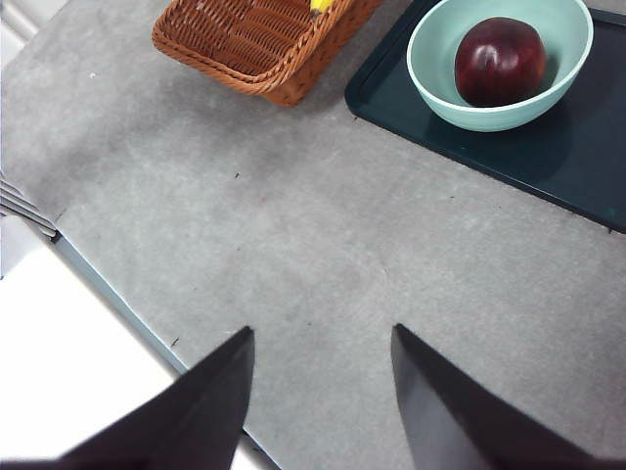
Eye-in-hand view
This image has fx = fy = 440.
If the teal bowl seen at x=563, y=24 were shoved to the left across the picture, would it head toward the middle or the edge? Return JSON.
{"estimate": "the middle"}
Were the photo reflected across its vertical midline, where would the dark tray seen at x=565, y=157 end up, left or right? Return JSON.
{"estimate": "left"}
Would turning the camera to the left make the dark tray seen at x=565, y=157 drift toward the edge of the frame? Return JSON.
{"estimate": "yes"}
